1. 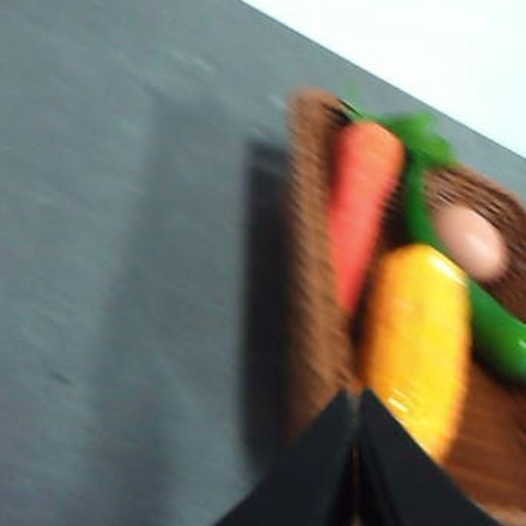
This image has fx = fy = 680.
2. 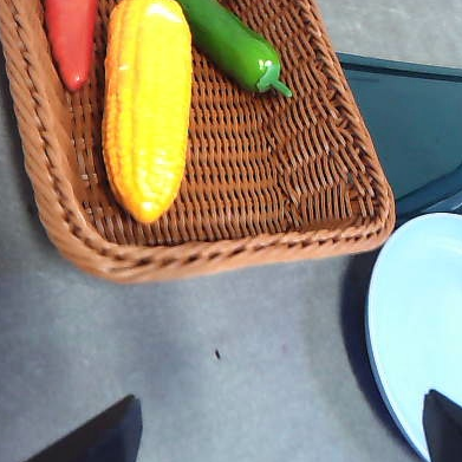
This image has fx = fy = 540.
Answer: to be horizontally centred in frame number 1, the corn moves left.
